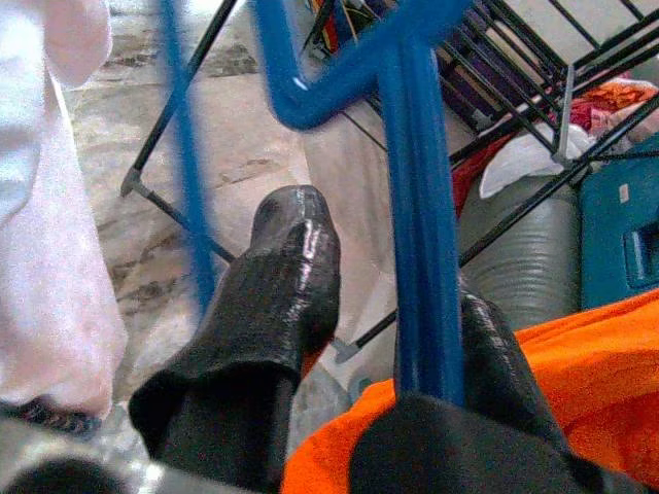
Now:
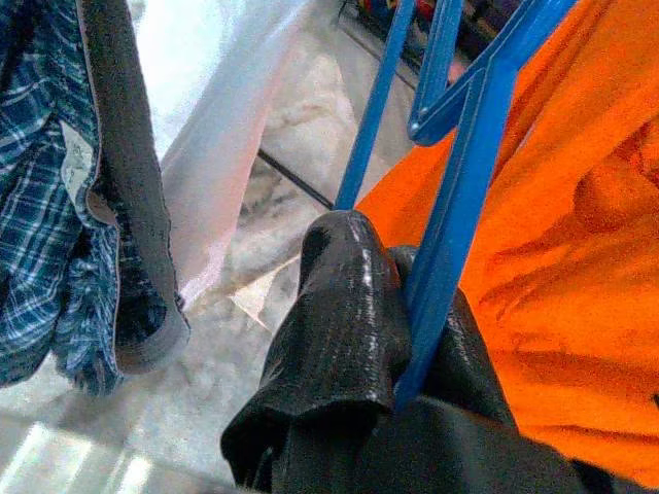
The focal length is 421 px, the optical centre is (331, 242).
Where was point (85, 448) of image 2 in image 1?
out of view
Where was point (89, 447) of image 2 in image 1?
out of view
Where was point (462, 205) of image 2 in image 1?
moved
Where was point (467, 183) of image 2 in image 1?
moved
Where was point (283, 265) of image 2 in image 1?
hidden
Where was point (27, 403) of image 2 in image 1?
out of view
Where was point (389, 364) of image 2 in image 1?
on the gripper
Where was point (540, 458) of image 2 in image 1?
on the gripper
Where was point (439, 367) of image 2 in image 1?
on the gripper
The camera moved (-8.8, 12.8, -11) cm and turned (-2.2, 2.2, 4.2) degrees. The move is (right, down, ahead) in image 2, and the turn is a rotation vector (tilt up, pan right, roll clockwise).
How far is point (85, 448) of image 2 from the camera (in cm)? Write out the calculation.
Same point in image 1: out of view, so can't triangulate
Depth ≈ 60.2 cm
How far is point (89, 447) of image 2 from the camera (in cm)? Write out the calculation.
Same point in image 1: out of view, so can't triangulate
Depth ≈ 60.3 cm
